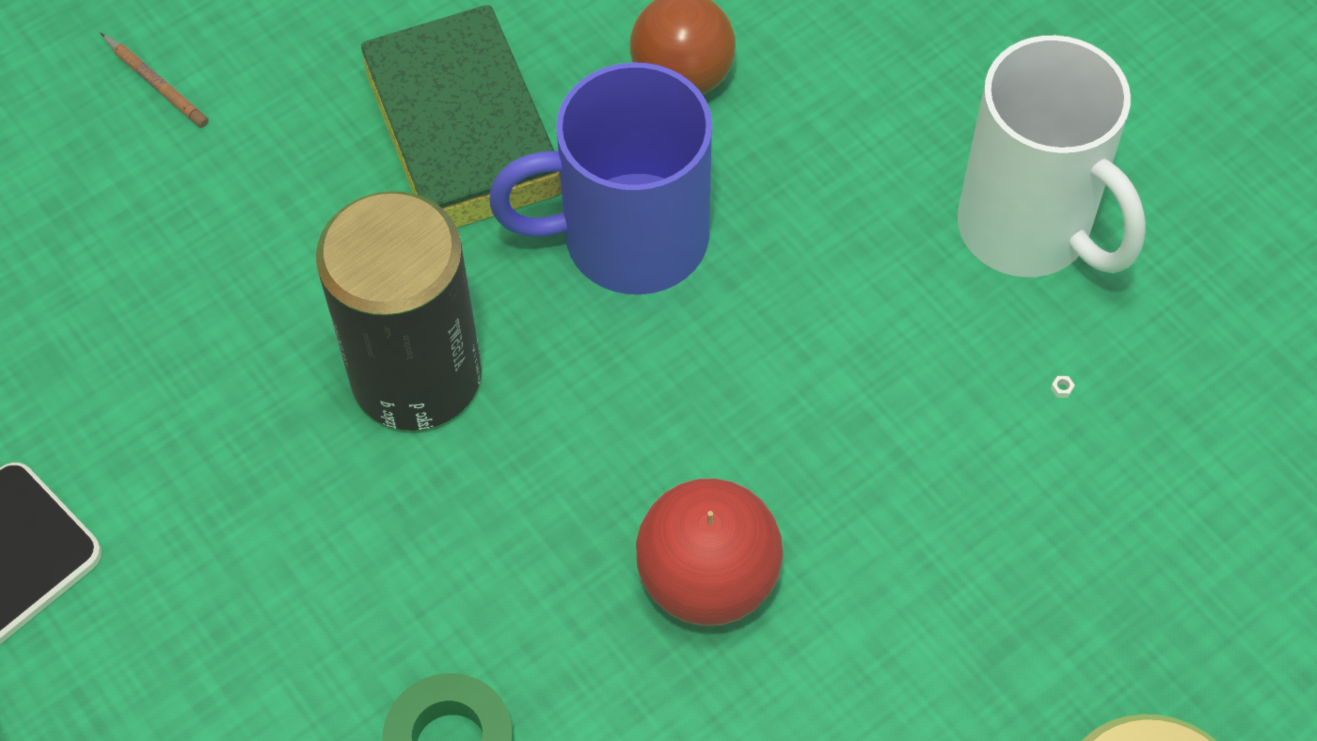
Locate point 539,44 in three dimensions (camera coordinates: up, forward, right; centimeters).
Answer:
(18.0, 115.7, -6.6)

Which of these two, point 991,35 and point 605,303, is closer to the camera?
point 605,303

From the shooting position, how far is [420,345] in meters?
0.97

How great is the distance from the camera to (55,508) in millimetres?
1013

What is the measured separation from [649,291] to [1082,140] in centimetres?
23.4

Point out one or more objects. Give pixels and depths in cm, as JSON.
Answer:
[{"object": "nut", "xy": [1065, 382], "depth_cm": 104.9}, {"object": "pen", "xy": [157, 82], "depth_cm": 113.8}]

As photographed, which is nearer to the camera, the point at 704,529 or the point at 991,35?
the point at 704,529

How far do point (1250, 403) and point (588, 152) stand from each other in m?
0.36

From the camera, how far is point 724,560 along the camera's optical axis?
94.2 centimetres

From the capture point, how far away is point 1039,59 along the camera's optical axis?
1.03m

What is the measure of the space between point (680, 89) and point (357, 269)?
7.64 inches

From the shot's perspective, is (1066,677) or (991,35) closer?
(1066,677)

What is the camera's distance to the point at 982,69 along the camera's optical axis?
45.16 inches

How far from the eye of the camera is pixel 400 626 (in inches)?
39.01

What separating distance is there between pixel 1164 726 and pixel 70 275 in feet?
1.93

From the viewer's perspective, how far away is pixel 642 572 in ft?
3.16

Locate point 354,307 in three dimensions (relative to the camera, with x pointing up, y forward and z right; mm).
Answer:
(28, 939, -136)

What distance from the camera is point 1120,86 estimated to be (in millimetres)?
1005
